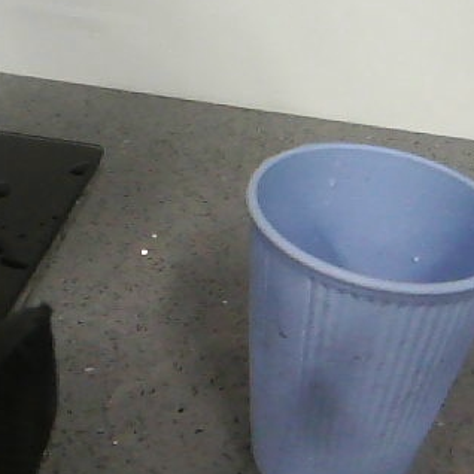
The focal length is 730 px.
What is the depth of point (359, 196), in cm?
26.1
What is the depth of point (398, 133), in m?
0.54
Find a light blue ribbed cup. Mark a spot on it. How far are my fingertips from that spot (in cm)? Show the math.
Where the fingertips would meet: at (300, 354), depth: about 11.7 cm
Light blue ribbed cup: at (382, 249), depth: about 26.6 cm
Ahead = object depth - fingertip depth = 26.6 - 11.7 = 14.9 cm
Right of the fingertips: about 3.1 cm
Down from the fingertips: about 0.2 cm
Straight-line distance = sqrt(ahead^2 + right^2 + down^2) = sqrt(14.9^2 + 3.1^2 + 0.2^2) = 15.2 cm
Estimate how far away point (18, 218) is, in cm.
36.4
